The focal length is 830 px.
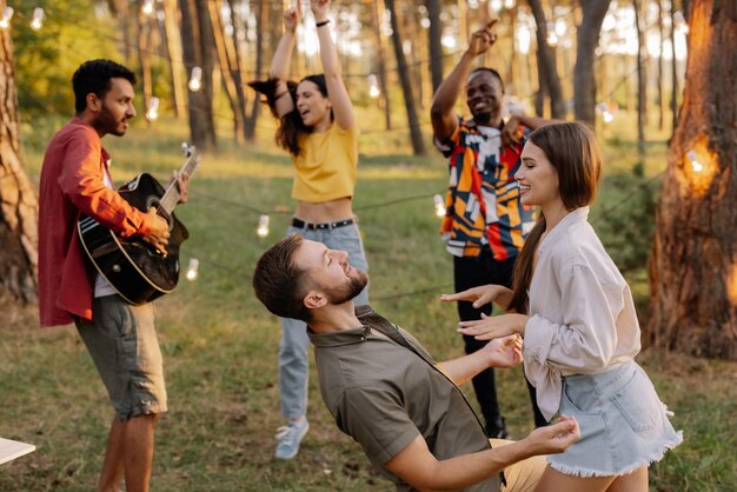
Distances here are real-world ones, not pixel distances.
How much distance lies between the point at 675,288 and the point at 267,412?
2.62m

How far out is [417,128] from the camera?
17.3m

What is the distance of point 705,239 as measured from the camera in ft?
16.5

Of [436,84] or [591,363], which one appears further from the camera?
[436,84]

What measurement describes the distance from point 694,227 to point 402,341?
3231 mm

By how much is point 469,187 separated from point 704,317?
203 cm

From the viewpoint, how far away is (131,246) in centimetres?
335

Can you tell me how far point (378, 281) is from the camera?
7727mm

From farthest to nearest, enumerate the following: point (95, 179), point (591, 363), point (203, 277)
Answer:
point (203, 277), point (95, 179), point (591, 363)

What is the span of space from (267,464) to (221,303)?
10.0 feet

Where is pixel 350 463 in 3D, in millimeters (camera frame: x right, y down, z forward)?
(-91, 1088, 4156)

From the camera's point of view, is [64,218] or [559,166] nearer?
[559,166]

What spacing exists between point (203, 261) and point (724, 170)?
5.08 m

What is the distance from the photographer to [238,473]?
13.3 ft

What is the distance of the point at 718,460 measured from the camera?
377 centimetres

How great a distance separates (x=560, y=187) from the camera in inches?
91.0

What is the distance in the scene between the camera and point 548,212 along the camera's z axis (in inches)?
93.0

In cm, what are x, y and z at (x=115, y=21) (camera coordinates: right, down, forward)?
(-1162, -1032, 3819)

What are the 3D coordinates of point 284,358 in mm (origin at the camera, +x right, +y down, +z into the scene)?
(-427, 570, 4207)

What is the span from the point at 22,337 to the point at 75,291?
306cm

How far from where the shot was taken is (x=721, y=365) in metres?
5.00

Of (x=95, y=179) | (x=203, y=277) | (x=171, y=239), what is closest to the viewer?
(x=95, y=179)

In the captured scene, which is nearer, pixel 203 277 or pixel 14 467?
pixel 14 467
